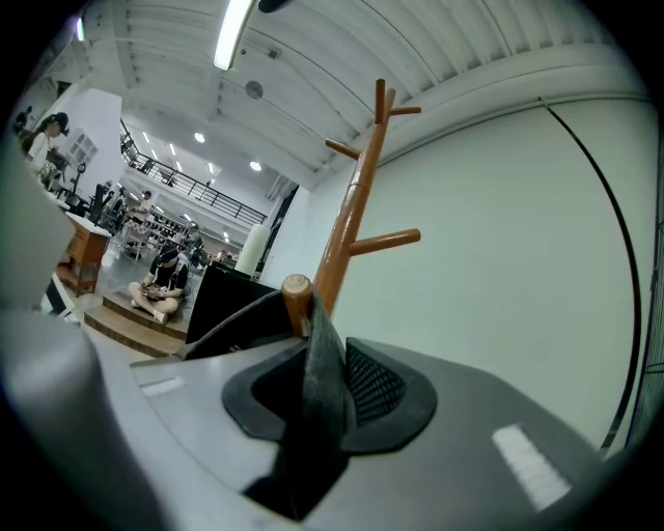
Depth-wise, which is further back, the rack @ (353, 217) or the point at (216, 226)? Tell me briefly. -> It would be the point at (216, 226).
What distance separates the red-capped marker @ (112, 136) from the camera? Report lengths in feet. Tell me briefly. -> I can't tell, because I don't see any red-capped marker.
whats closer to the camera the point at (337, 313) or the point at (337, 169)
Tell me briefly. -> The point at (337, 313) is the nearer one.
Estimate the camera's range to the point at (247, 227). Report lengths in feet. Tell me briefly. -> 20.9 ft, roughly.
